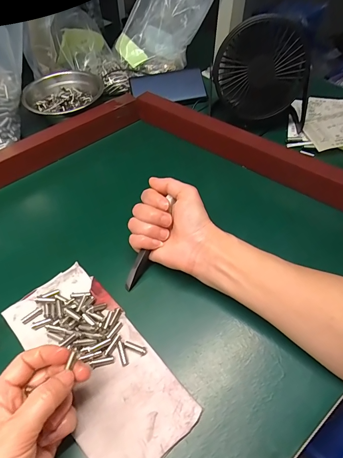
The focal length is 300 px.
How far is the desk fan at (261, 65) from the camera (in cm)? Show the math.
Opposite edges: (263, 13), (262, 119)
Actual size ~ 15.1 cm
Apparent size = sqrt((263 - 262)**2 + (119 - 13)**2) = 106 px
Distance = focal length * actual size / apparent size = 300 * 15.1 / 106 = 42.7 cm
